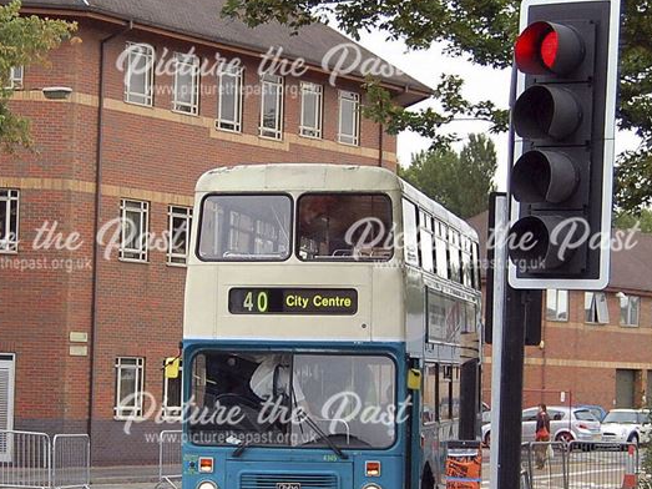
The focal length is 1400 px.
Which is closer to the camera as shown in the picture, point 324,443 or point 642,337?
point 324,443

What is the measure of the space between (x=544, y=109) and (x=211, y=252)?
9.52 metres

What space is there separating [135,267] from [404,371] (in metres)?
19.6

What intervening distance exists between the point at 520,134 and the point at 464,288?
1448 centimetres

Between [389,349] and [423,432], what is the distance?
1674 mm

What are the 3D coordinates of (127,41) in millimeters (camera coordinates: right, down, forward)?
(-4890, -4999, 34483)

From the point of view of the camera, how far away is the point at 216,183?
1601cm

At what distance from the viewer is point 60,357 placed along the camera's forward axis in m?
32.7

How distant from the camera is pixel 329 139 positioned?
39.1 metres

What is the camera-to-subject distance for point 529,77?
6.71 meters

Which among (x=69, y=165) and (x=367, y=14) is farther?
(x=69, y=165)

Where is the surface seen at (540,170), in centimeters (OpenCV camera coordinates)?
(97, -34, 642)

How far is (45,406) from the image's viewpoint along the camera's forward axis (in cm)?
3256

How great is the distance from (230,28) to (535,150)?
31483 millimetres

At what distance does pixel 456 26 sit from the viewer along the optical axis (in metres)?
18.7

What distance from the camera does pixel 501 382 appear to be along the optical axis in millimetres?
6815

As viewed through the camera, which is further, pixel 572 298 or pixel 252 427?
pixel 572 298

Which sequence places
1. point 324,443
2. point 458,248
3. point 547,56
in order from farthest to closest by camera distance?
1. point 458,248
2. point 324,443
3. point 547,56

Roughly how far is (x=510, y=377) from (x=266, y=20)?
10.8 m

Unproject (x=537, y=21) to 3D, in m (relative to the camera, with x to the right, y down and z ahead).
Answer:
(1.01, -1.06, 6.72)

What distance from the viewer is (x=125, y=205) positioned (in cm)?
3429

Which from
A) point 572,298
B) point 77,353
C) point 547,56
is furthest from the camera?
point 572,298

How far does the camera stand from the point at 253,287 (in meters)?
15.7
